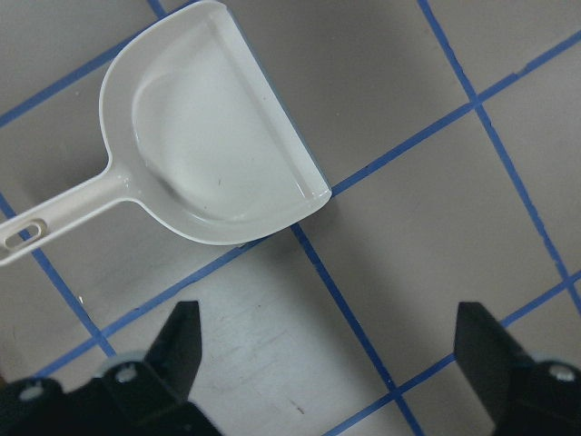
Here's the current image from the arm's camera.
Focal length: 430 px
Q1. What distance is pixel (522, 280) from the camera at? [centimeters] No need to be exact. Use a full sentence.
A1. The estimated depth of pixel (522, 280) from the camera is 48 cm.

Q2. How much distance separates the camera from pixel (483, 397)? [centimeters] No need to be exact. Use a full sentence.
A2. Pixel (483, 397) sits 12 cm from the camera.

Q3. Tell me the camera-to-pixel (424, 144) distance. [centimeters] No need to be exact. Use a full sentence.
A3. Pixel (424, 144) lies at roughly 45 cm from the camera.

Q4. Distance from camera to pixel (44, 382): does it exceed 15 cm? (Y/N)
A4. N.

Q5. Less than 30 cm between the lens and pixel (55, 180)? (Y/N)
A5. N.

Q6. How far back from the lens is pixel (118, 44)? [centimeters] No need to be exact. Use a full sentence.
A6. Seen from the camera, pixel (118, 44) lies at a depth of 42 cm.

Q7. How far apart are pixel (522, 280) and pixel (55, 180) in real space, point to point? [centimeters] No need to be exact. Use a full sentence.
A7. The Euclidean distance from pixel (522, 280) to pixel (55, 180) measures 51 cm.

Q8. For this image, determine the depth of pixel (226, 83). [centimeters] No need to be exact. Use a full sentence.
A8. From the lens, pixel (226, 83) is about 42 cm away.

